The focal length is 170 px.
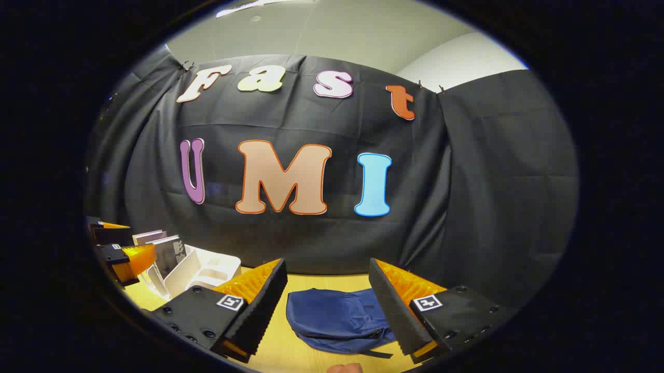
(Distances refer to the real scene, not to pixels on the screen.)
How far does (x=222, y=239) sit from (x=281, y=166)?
46.3cm

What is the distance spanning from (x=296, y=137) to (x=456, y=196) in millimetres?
937

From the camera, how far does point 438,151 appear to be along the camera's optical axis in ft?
2.68

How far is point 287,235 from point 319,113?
61.6cm

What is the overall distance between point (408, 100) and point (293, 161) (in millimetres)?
858

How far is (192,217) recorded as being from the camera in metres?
0.56

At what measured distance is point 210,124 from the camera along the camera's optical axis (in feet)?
1.75

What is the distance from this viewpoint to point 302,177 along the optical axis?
635 mm

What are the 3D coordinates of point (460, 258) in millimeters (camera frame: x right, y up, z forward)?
(736, -434, 655)

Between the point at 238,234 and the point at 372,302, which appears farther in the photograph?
the point at 238,234

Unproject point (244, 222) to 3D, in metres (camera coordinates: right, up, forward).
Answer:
(-0.358, -0.145, 0.608)

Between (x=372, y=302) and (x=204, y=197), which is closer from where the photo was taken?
(x=372, y=302)

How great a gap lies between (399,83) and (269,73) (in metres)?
0.81

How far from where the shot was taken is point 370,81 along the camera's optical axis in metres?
0.74

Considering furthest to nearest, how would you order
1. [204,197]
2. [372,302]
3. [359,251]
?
1. [359,251]
2. [204,197]
3. [372,302]

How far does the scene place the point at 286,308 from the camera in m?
0.39

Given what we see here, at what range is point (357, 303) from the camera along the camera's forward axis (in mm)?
436

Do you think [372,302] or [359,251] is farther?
[359,251]

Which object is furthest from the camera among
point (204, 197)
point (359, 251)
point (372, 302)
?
point (359, 251)

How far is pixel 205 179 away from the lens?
1.832ft

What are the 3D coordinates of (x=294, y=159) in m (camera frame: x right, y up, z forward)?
(-0.140, 0.142, 0.623)

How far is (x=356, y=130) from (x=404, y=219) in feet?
1.78
